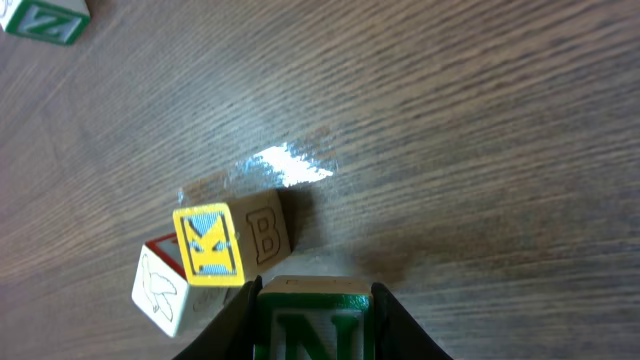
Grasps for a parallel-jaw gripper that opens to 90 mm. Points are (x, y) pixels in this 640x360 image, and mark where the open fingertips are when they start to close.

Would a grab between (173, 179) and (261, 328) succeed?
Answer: Yes

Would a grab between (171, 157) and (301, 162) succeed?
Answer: No

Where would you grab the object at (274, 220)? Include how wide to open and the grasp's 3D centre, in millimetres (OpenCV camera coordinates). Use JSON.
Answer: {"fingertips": [[187, 196], [251, 297]], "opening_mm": 55, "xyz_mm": [-44, 30, 145]}

